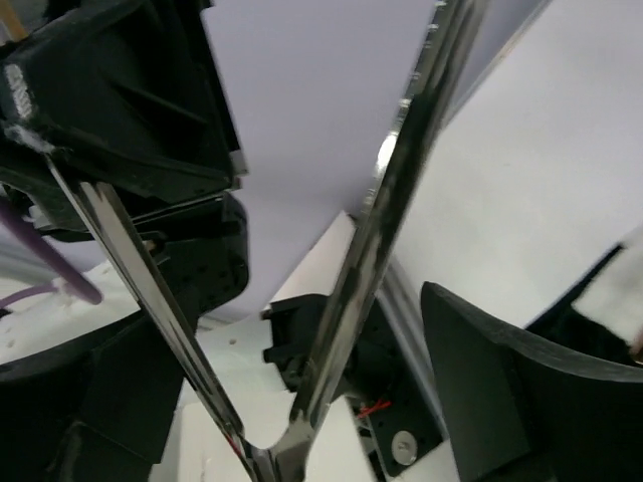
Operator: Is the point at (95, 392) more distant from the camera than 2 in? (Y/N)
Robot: Y
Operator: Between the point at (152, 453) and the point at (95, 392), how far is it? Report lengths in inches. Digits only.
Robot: 1.4
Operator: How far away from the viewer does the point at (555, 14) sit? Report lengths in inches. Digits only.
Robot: 17.3
